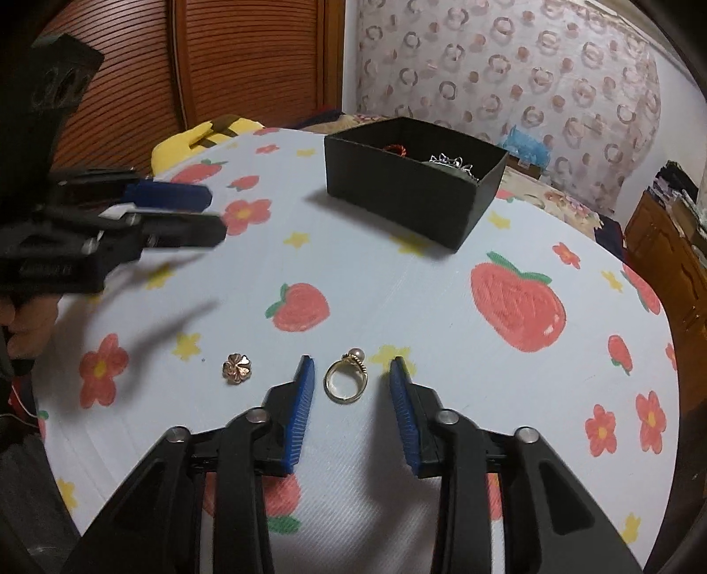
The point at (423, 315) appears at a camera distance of 0.152 m.
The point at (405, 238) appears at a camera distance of 0.195 m.
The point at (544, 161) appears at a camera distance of 1.307 m.
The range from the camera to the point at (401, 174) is 0.172 m.
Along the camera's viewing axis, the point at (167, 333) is 0.139 m out.
